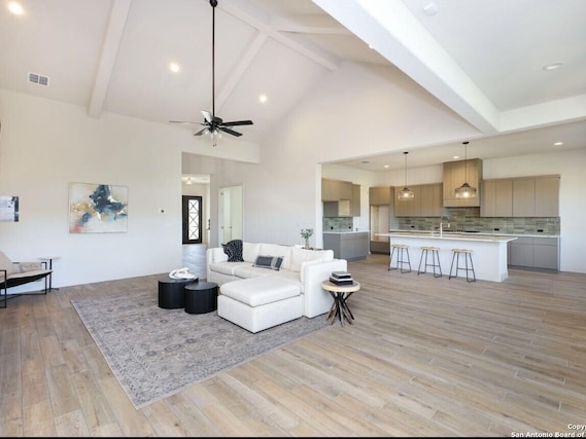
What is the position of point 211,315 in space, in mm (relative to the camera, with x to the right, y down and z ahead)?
(-1078, 1270, 3996)

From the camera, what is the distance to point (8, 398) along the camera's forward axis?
7.18 ft

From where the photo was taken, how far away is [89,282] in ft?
19.3

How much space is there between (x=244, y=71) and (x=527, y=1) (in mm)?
4800

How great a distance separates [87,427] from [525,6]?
14.5 ft

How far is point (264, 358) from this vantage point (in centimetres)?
282

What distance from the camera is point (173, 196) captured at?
707 centimetres

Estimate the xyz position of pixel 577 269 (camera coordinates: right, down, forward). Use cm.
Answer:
(661, 118, 703)

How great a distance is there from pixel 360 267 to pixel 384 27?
20.6ft

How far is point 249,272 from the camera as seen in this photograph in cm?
487

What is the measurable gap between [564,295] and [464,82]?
13.5 ft

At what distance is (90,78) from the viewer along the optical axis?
527 cm

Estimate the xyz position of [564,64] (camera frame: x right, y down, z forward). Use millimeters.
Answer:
(2954, -1689, 3283)

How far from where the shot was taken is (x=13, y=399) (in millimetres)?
2176

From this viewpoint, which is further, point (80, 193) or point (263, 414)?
point (80, 193)

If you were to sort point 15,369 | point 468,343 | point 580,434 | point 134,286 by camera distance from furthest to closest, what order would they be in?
point 134,286, point 468,343, point 15,369, point 580,434

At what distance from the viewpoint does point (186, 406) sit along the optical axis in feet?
6.85

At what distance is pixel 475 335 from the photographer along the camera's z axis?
3382mm

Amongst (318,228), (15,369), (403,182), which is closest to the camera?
(15,369)

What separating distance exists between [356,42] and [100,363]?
228 inches

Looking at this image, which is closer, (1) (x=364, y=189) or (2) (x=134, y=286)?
(2) (x=134, y=286)

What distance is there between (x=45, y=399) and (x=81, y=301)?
2899mm

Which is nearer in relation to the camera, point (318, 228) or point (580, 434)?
point (580, 434)
